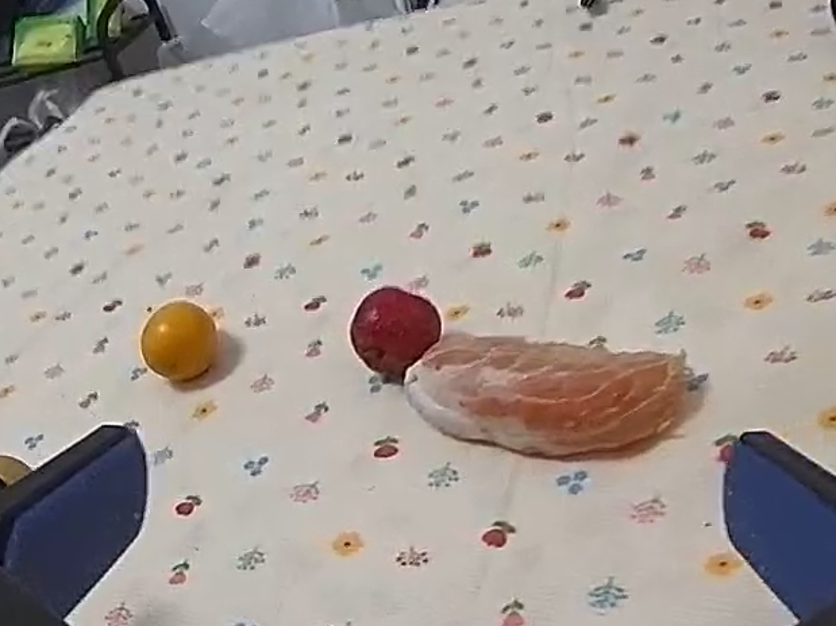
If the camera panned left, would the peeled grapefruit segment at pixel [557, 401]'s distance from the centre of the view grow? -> yes
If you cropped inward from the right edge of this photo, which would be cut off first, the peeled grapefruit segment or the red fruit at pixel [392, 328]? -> the peeled grapefruit segment
